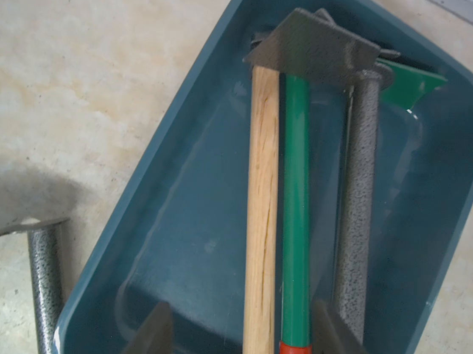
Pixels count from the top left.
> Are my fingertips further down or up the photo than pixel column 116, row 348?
up
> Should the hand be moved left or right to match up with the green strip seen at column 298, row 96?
right
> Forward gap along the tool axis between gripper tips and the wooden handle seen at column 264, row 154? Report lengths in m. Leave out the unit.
0.144
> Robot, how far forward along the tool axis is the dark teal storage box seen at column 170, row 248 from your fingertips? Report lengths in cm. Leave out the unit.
13.4
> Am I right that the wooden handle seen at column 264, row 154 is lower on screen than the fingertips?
no
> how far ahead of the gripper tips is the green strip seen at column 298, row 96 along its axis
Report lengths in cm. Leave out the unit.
17.8
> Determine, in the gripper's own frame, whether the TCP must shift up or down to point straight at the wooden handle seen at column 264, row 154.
down
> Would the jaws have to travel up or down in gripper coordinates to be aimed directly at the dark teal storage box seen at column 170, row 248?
down
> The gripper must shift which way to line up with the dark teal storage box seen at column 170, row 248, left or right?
left
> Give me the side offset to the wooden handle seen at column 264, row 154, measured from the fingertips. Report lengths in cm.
right: 1.3
